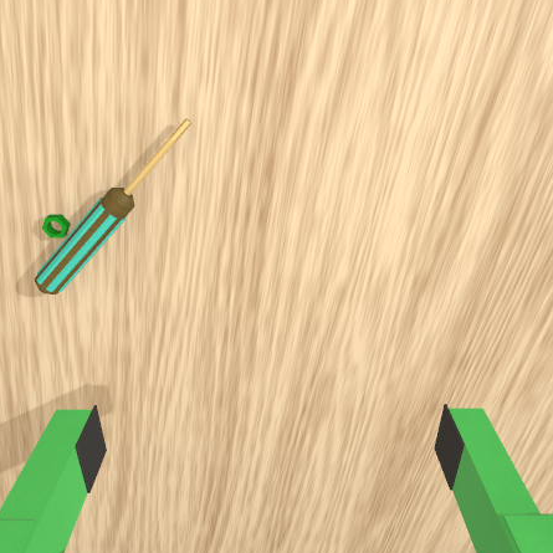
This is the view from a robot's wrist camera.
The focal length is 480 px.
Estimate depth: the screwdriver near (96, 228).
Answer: 0.21 m
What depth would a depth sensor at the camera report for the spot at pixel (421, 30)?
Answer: 0.19 m
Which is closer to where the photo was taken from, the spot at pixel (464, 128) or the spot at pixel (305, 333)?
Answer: the spot at pixel (464, 128)
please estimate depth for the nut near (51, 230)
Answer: 0.22 m
